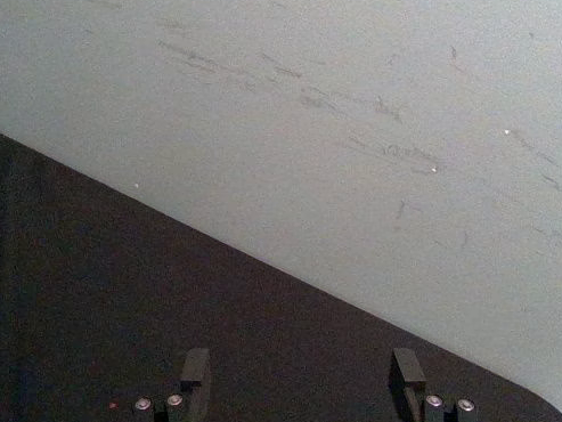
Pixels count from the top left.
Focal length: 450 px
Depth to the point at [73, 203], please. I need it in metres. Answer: 0.418m
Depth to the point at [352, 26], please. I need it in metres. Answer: 0.364m
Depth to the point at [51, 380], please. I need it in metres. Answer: 0.262m
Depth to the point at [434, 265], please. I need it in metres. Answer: 0.413m
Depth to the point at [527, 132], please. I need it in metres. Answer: 0.354m
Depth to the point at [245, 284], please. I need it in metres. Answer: 0.407m
